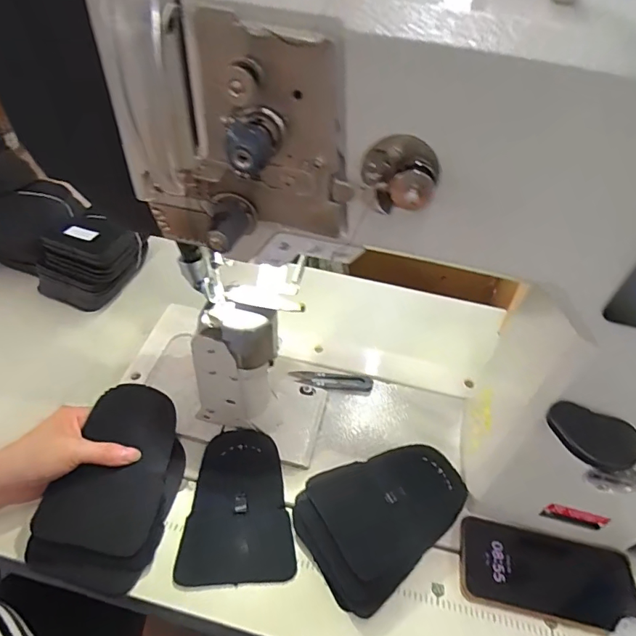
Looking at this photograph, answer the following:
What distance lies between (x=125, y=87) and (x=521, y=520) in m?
0.477

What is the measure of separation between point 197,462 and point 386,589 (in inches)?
8.79

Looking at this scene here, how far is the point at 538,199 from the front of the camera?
9.52 inches

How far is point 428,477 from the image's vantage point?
1.539 feet

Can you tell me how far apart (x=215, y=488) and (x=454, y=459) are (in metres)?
0.255

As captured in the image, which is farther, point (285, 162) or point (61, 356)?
point (61, 356)

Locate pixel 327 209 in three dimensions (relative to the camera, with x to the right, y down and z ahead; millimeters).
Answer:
(5, -61, 266)

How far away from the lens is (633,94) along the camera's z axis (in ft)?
0.623

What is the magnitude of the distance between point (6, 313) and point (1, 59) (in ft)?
1.501

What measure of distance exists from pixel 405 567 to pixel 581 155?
0.355 meters

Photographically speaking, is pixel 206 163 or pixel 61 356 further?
pixel 61 356

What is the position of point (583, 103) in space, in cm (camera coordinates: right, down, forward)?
(11.1, -9.0, 19.7)

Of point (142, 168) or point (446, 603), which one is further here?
point (446, 603)

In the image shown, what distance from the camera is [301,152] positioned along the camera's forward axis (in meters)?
0.245

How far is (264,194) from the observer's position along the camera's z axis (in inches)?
10.46

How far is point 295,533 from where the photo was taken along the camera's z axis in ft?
1.450

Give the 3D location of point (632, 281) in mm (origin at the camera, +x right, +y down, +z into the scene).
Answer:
(168, -19, 249)

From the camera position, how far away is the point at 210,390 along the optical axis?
0.468 m

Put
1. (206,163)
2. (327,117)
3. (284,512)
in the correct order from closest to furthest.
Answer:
(327,117) → (206,163) → (284,512)

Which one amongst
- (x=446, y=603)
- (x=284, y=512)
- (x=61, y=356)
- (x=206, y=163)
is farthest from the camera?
(x=61, y=356)

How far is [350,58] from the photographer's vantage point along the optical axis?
0.208 m

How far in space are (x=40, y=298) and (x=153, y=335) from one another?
0.682 feet

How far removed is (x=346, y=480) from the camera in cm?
46.4
